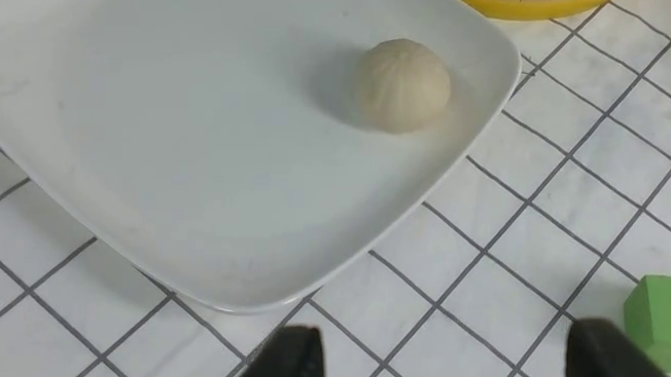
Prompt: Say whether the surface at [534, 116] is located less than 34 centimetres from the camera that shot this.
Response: No

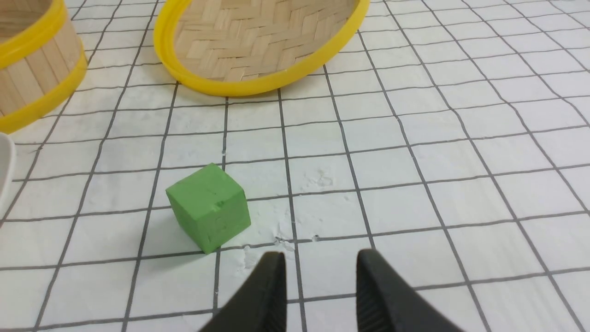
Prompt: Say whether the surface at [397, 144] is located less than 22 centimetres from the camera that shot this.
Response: No

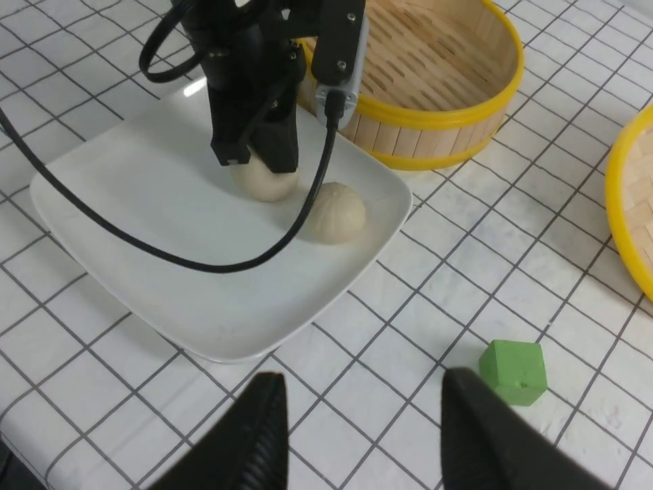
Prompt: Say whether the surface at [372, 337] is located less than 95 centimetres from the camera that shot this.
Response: Yes

